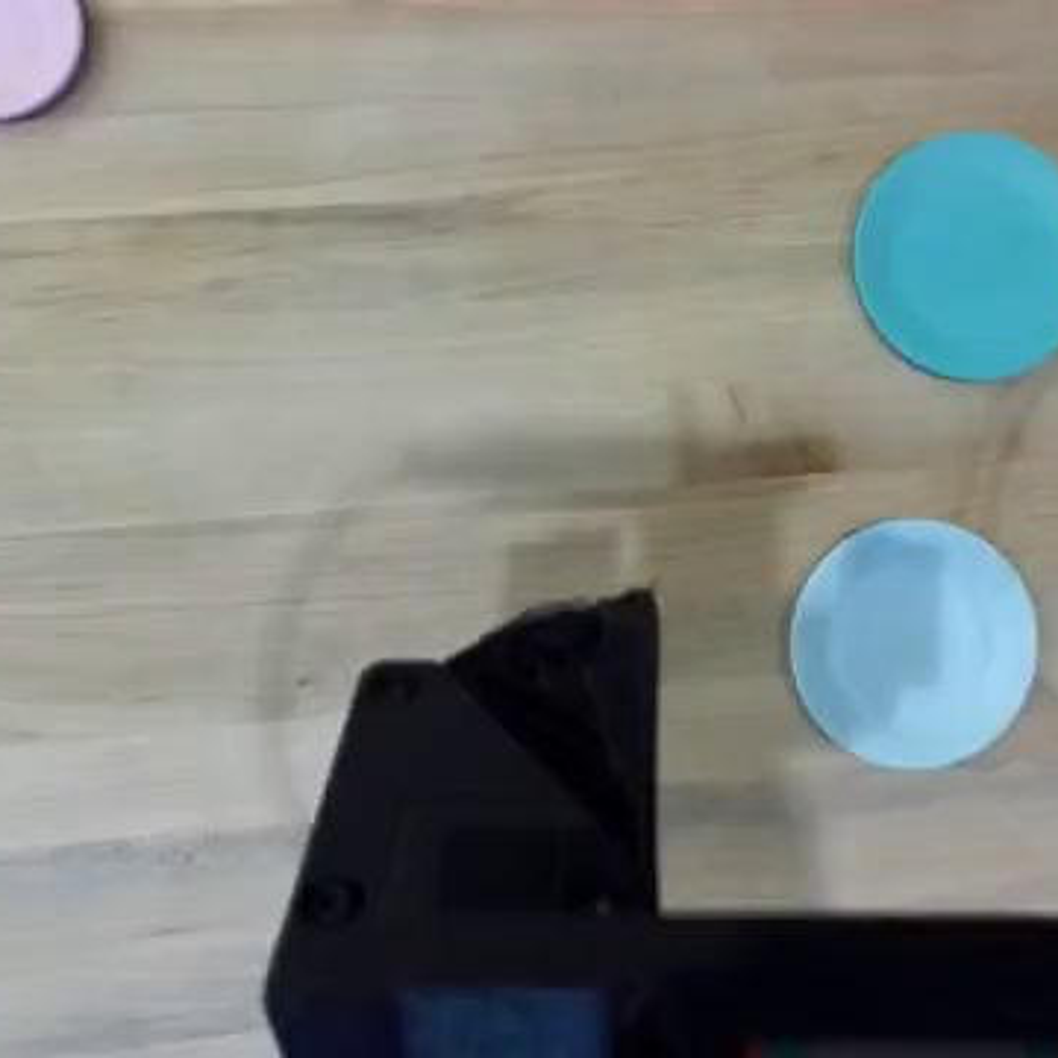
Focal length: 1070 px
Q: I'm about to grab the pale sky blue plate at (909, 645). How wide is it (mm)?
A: 116 mm
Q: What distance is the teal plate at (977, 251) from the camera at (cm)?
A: 49.7 cm
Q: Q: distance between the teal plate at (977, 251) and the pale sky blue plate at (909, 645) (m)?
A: 0.185 m
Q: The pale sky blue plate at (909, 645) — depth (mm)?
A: 493 mm
